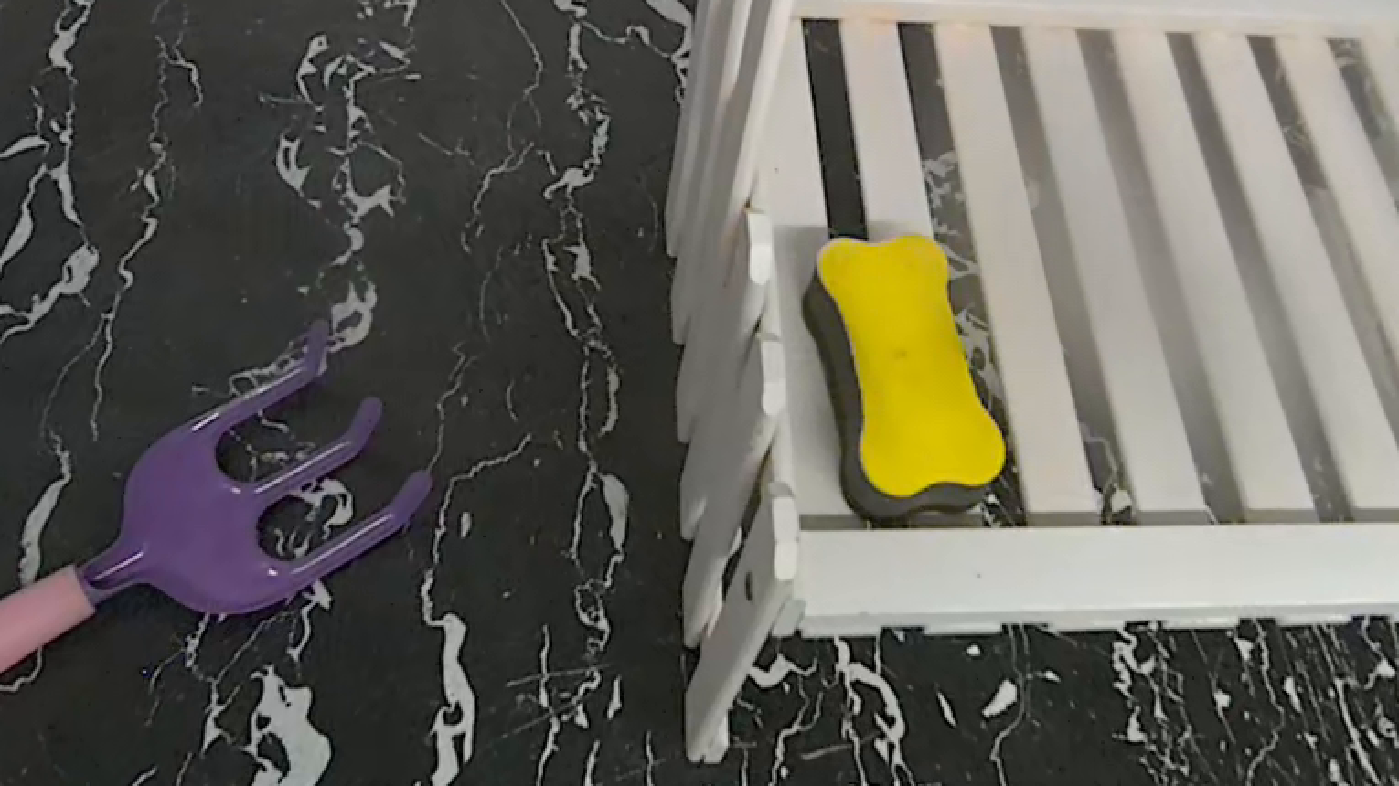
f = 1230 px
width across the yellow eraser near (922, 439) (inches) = 1.4
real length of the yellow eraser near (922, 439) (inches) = 2.7
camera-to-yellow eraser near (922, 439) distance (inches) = 11.9
